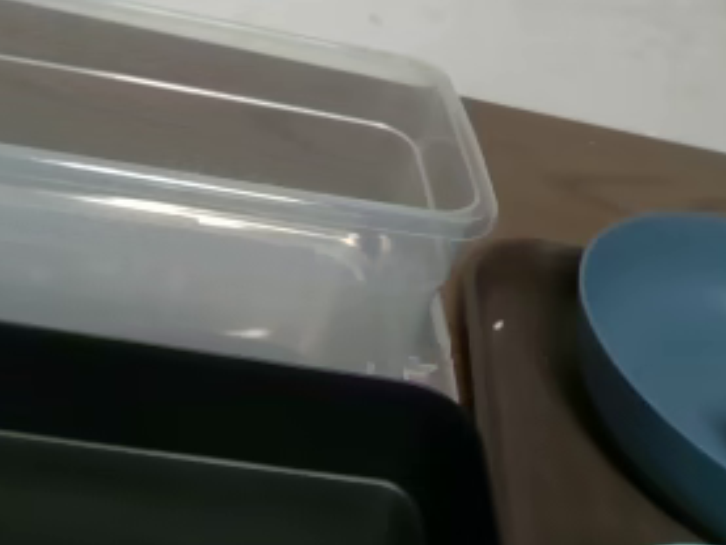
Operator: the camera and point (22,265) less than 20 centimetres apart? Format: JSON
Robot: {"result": false}
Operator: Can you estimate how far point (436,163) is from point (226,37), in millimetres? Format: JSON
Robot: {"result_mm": 110}
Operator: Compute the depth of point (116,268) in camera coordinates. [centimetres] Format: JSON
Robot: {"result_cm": 28.6}
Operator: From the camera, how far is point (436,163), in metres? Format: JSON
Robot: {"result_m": 0.338}
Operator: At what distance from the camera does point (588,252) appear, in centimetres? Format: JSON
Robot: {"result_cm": 37.3}
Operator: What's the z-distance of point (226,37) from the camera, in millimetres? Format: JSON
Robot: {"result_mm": 365}
